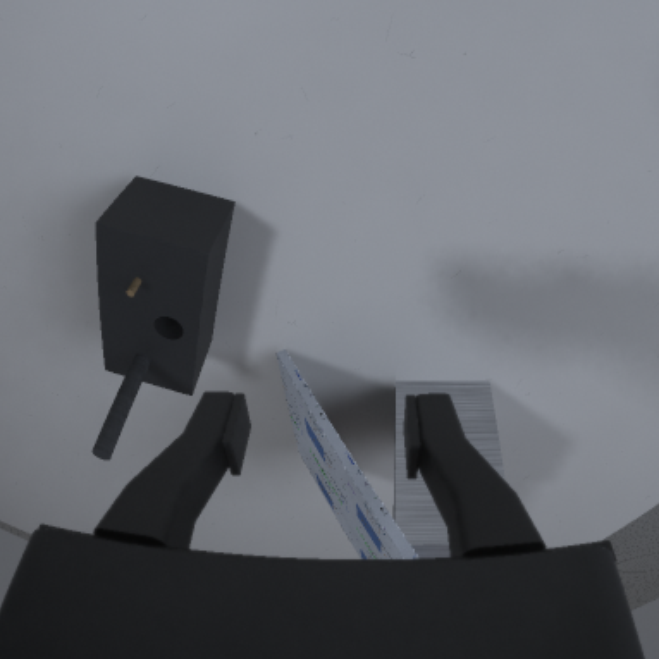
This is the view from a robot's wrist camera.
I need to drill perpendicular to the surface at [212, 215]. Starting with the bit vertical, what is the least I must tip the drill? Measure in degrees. 90°.
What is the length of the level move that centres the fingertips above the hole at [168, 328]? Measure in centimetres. 11 centimetres.
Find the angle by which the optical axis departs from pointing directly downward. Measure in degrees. 44°.
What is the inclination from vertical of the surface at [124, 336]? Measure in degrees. 90°.
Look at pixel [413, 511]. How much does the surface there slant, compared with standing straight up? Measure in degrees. 0°.
